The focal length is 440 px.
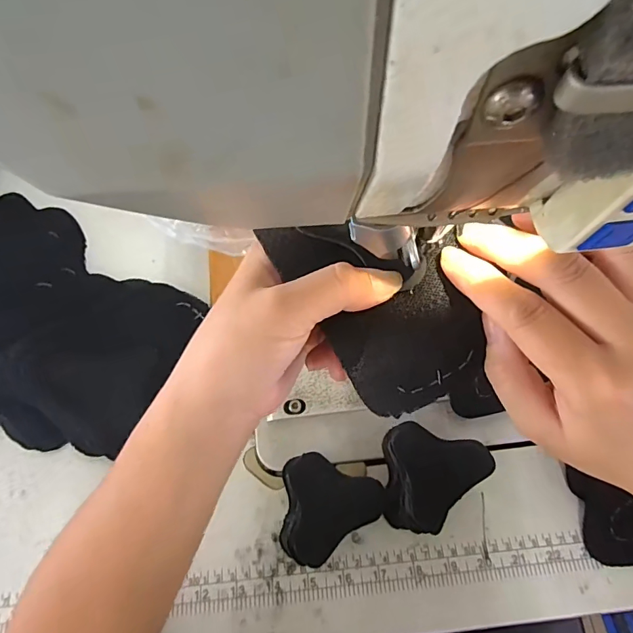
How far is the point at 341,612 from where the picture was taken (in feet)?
0.983

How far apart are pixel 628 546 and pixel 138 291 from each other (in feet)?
1.531

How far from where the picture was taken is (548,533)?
1.026ft

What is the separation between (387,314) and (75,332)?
29.8 cm

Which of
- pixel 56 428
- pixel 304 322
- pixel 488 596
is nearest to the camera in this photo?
pixel 304 322

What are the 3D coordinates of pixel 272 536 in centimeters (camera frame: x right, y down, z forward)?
(-3.2, 16.5, 32.6)

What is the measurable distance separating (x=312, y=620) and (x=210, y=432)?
0.615ft

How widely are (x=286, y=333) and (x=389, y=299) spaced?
48mm

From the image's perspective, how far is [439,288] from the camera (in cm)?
19.2

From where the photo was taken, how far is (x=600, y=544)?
11.93 inches

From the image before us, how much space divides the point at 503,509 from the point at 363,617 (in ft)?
0.420

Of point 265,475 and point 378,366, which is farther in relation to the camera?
point 265,475

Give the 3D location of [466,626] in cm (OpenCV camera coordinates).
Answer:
(10.4, 21.4, 29.1)

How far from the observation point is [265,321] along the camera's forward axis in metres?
0.175

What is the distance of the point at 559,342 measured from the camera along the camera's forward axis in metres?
0.156

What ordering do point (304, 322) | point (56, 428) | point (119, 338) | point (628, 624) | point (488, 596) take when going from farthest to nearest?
point (628, 624) > point (119, 338) > point (56, 428) > point (488, 596) > point (304, 322)

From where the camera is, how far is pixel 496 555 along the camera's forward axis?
309 millimetres

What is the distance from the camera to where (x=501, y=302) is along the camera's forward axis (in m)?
0.168

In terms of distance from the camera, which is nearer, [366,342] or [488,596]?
[366,342]

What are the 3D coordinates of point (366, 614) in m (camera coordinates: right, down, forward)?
(0.035, 0.208, 0.299)

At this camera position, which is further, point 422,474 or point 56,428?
point 56,428

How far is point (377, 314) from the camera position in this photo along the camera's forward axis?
0.624 feet

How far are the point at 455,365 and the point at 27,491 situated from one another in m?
0.352
